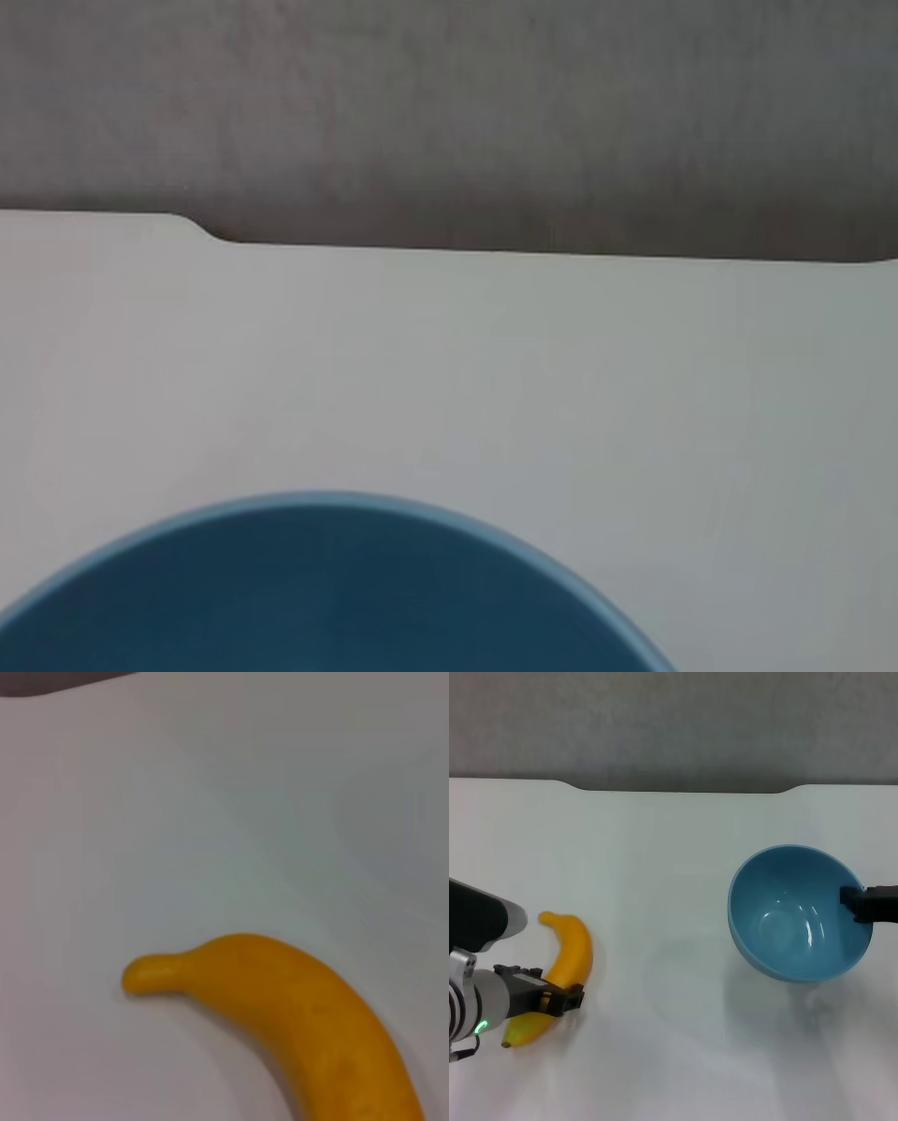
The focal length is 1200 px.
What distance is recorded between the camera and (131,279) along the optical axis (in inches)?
24.70

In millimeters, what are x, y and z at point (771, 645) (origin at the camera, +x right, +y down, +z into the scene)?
(97, 93, 369)

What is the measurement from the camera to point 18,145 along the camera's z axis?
686 mm

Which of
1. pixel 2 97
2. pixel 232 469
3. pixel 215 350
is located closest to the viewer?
pixel 232 469

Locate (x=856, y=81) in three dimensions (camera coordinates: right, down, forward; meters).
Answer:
(0.162, -0.101, 0.479)

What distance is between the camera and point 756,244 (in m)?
0.550

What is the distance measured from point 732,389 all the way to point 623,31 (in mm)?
156

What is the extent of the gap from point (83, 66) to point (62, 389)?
175 millimetres

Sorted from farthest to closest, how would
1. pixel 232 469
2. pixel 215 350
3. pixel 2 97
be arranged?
pixel 2 97, pixel 215 350, pixel 232 469

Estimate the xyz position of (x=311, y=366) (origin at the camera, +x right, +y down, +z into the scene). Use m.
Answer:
(-0.060, 0.013, 0.532)

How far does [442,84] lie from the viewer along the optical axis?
0.550 meters

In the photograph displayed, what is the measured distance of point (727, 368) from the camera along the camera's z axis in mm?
469

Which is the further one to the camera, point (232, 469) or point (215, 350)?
point (215, 350)

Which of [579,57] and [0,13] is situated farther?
[0,13]

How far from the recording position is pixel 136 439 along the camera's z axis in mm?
520

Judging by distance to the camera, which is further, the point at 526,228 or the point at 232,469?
the point at 526,228

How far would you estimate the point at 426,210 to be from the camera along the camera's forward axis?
606mm

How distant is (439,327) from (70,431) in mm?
168

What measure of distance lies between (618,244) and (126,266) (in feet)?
0.848

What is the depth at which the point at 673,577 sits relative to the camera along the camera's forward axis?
39.7cm

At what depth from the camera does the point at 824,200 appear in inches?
20.57

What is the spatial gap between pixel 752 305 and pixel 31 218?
0.427 metres

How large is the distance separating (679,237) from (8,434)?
31.7cm
